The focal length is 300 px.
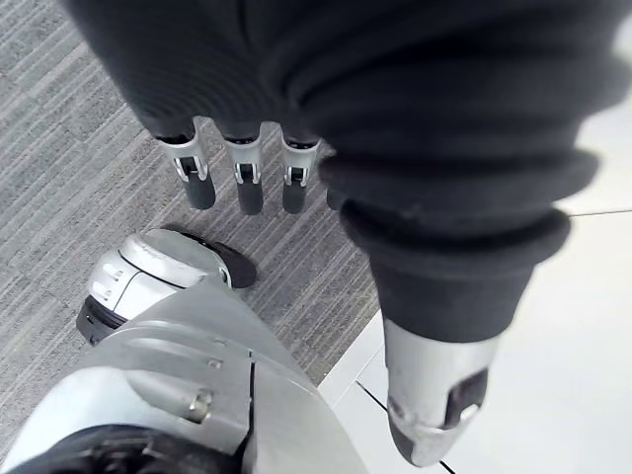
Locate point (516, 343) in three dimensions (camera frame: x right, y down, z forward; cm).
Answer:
(24.4, 12.4, 37.5)

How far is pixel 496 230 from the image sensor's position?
61 mm

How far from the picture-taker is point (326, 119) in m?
0.068

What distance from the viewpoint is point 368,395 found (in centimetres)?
51.3

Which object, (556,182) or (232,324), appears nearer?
(556,182)

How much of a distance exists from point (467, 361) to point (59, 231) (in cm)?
61.8

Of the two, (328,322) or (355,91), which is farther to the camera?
(328,322)

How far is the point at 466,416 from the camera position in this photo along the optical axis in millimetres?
88

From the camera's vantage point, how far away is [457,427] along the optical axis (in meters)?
0.090

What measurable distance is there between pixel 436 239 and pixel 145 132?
0.586 meters

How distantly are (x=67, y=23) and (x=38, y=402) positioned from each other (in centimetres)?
61.9

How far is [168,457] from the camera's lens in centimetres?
7.0

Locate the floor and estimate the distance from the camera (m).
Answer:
(60, 149), 0.475 m

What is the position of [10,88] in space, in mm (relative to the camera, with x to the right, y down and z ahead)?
(-485, -241, 449)

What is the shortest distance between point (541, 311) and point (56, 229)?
72.6cm

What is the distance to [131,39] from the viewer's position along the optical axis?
0.221 feet

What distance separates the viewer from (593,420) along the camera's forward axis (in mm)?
265

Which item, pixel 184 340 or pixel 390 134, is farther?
pixel 184 340
